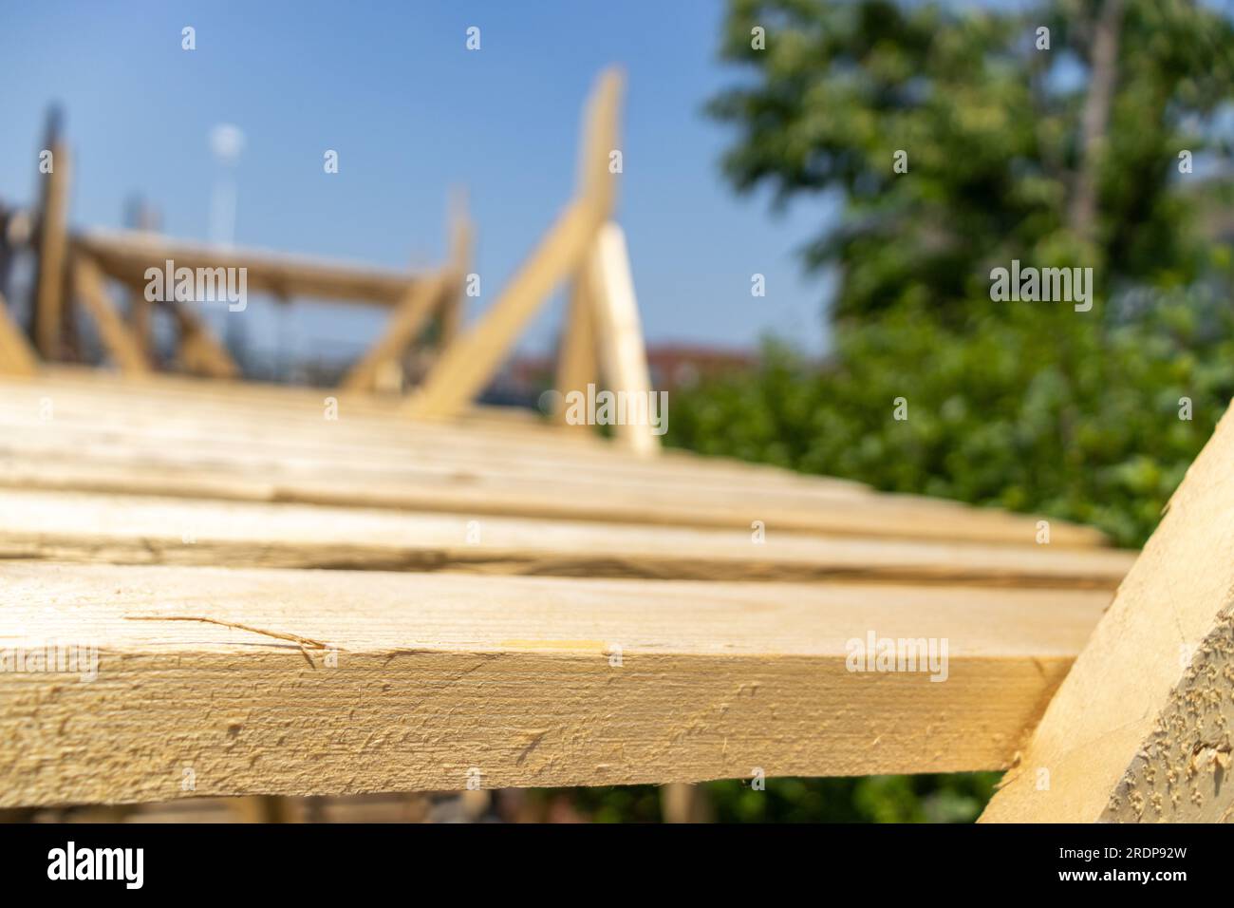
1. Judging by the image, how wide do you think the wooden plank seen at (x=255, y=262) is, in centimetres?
Roughly 14.8 centimetres
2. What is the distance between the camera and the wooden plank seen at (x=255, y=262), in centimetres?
Roughly 472.8 centimetres
